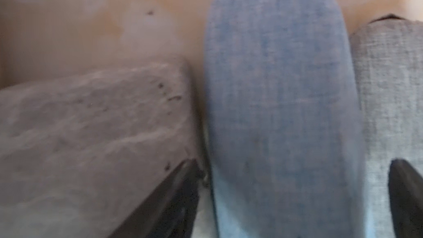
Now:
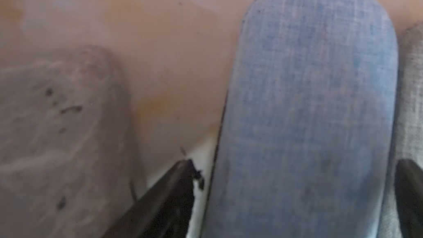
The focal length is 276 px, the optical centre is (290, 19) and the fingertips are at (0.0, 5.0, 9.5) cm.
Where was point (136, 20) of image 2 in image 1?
[203, 34]
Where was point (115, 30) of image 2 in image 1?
[187, 41]
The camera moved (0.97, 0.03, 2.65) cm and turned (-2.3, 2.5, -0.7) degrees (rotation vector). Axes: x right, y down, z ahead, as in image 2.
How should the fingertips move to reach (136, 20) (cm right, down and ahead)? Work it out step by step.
Same point in image 1: (203, 34)
Lens distortion: small
Corrected for the turn = (203, 34) rotated by (2.3, -2.5, 0.7) degrees = (190, 22)
Disparity in x = 190 - 136 = 54 px
Pixels from centre = 190 - 290 = -100 px
Depth = (focal length * move right - pixels from centre * move ahead) / disparity = (276 * 0.97 - (-100) * 2.65) / 54 = (267.72 - (-265)) / 54 = 532.72 / 54 = 9.9 cm
Right of the camera = (x - centre x) * depth / focal length = (136 - 290) * 9.9 / 276 = -5.5 cm
Down from the camera = (y - centre y) * depth / focal length = (20 - 19) * 9.9 / 276 = 0.0 cm
From the fingertips = (right, down, depth) - fingertips = (-5.5, 0.0, 9.9) - (0.0, 5.0, 9.5) = (-5.5, -5.0, 0.4) cm
Would closing now pinch that exact spot? no
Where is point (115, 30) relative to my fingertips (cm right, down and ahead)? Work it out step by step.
Same point in image 1: (187, 41)
Lens distortion: small
Corrected for the turn = (187, 41) rotated by (2.3, -2.5, 0.7) degrees = (173, 29)
Disparity in x = 173 - 115 = 58 px
Pixels from centre = 173 - 290 = -117 px
Depth = (focal length * move right - pixels from centre * move ahead) / disparity = (276 * 0.97 - (-117) * 2.65) / 58 = (267.72 - (-310.05)) / 58 = 577.77 / 58 = 10.0 cm
Right of the camera = (x - centre x) * depth / focal length = (115 - 290) * 10.0 / 276 = -6.3 cm
Down from the camera = (y - centre y) * depth / focal length = (30 - 19) * 10.0 / 276 = 0.4 cm
From the fingertips = (right, down, depth) - fingertips = (-6.3, 0.4, 10.0) - (0.0, 5.0, 9.5) = (-6.3, -4.6, 0.5) cm
Would closing now pinch that exact spot? no
